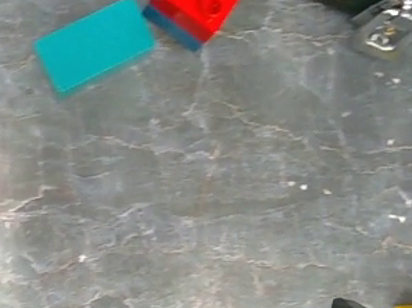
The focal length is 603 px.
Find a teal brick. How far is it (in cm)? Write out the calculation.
Position in the image: (93, 43)
Endpoints: (45, 70), (145, 20)
Size in the image = √((145 − 45)² + (70 − 20)²) = 112 px
True size ≈ 5.1 cm
Distance = focal length × true size / size in the image = 603 × 5.1 / 112 = 27.5 cm
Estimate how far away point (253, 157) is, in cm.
31.3
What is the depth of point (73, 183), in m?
0.298
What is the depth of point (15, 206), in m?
0.294
